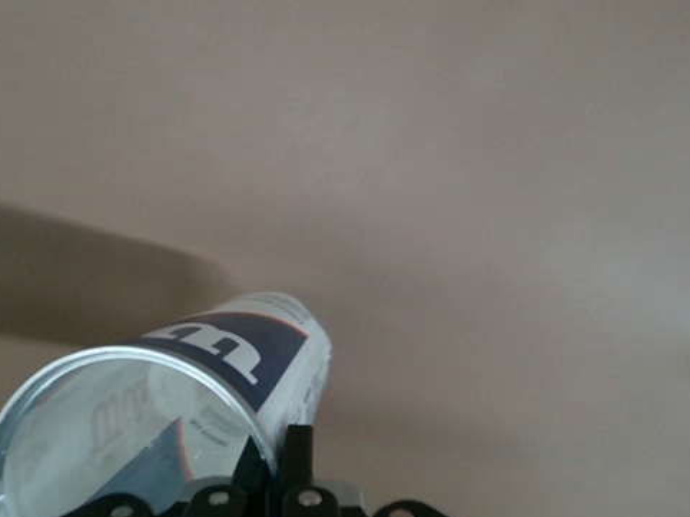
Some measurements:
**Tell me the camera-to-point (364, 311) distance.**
0.439 metres

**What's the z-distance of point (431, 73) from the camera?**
0.405 metres

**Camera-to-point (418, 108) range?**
0.409 metres

